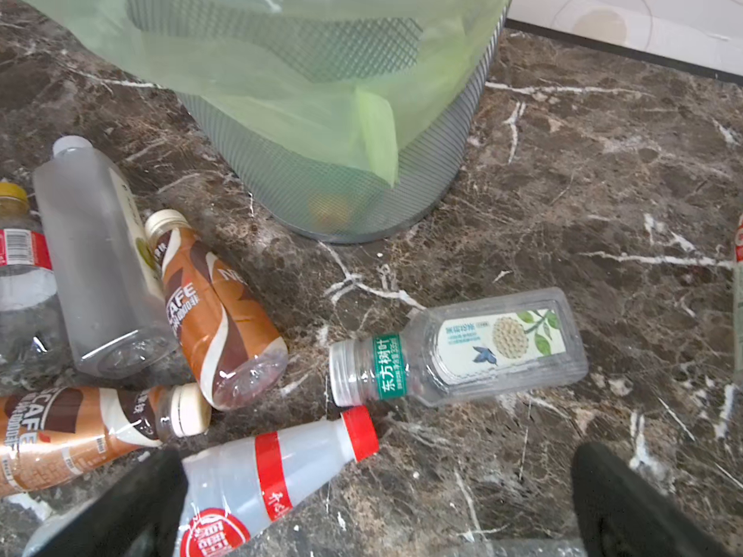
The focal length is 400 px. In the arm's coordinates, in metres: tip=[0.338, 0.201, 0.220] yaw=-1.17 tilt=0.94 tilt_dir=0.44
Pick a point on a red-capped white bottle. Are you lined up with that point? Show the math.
Red-capped white bottle: pixel (264, 478)
Where the gripper would land if lowered vertically: (392, 457)
Offset right in the image ≈ -0.076 m
Offset up in the image ≈ -0.009 m
Image right, in the arm's axes = (cos(yaw), sin(yaw)) = (cos(-1.17), sin(-1.17)) = (0.390, -0.921)
Image up, in the arm's axes = (-sin(yaw), cos(yaw)) = (0.921, 0.390)
Move = offset right * image right + offset up * image up = -0.076 * (0.390, -0.921) + (-0.009) * (0.921, 0.390) = (-0.038, 0.066) m
Goal = tip + move = (0.338, 0.201) + (-0.038, 0.066) = (0.300, 0.267) m
Length of the move = sqrt((-0.038)^2 + 0.066^2) = 0.076 m
Lined up (within 0.02 m)? 0.076 >= 0.02, so no
